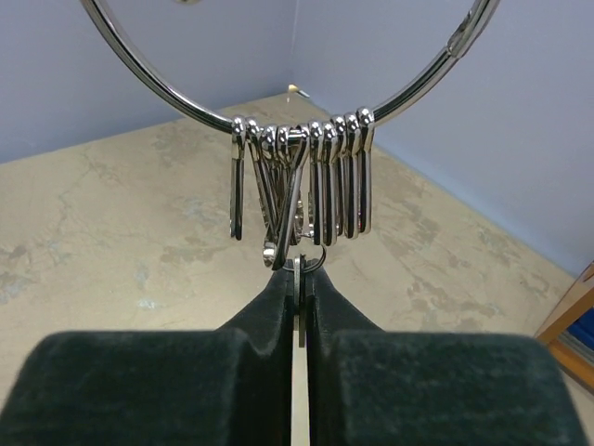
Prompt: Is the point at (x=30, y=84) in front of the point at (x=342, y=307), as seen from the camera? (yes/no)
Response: no

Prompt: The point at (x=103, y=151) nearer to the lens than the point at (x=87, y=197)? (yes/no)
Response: no

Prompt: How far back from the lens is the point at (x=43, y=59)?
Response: 0.494 meters

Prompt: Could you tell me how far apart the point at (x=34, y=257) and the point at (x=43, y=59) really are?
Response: 0.288 meters

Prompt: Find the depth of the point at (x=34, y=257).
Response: 0.397 meters

